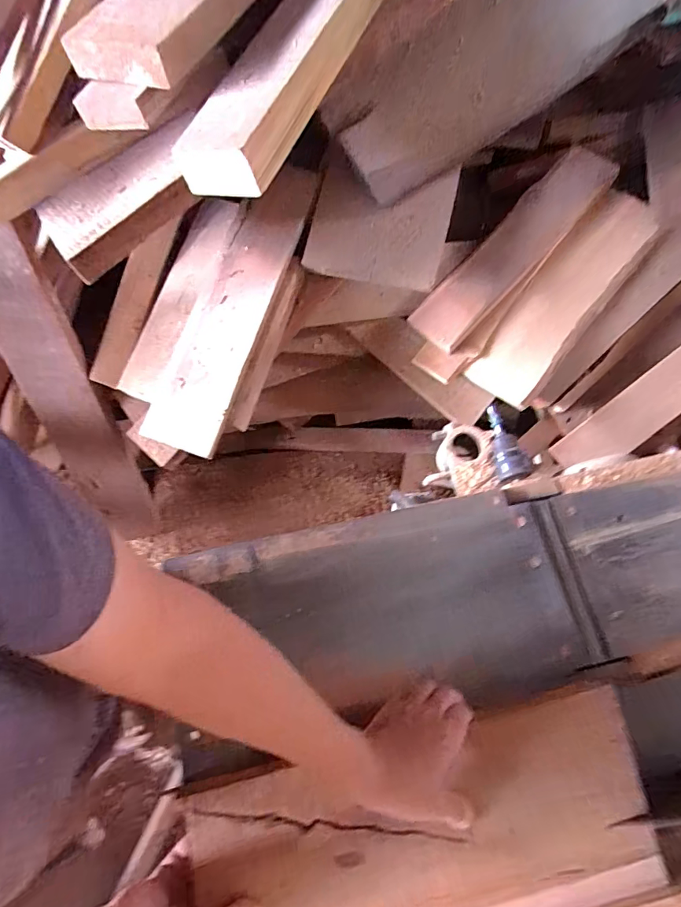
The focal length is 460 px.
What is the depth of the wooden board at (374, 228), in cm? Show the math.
Edge pixels: (315, 205), (448, 231)
True size ≈ 28.1 cm
Size in the image = √((448 - 315)² + (231 - 205)²) = 136 px
Depth = focal length · true size / size in the image = 460 · 28.1 / 136 = 95.0 cm
